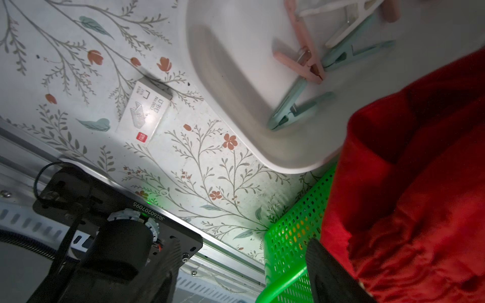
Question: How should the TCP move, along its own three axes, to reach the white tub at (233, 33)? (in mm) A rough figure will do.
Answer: 8 left, then 108 up, then 120 forward

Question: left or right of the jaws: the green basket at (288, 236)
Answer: right

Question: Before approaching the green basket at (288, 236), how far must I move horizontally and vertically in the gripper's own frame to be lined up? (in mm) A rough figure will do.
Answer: 62 right, then 108 down

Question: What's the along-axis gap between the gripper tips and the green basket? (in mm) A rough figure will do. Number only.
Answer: 91

